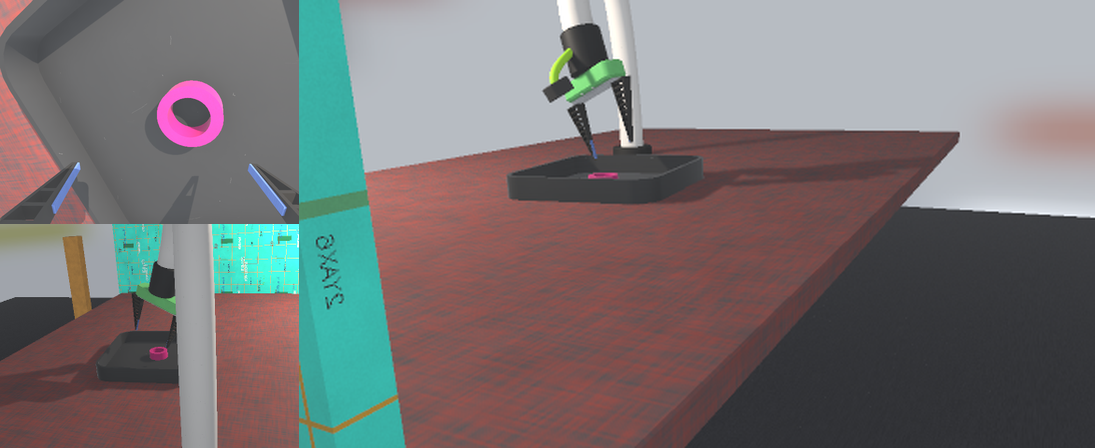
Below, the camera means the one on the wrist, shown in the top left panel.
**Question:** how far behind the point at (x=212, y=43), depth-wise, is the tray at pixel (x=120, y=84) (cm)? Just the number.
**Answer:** 3.6

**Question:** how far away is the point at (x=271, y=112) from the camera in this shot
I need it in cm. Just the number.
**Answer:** 13.7

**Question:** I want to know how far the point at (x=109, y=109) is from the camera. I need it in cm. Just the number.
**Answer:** 18.3

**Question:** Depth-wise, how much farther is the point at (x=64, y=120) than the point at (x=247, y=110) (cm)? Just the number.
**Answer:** 6.1

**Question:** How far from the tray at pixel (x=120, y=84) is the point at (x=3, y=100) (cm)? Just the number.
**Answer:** 17.0

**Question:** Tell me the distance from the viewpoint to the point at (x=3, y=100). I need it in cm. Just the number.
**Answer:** 23.4

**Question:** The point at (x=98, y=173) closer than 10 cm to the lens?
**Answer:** No

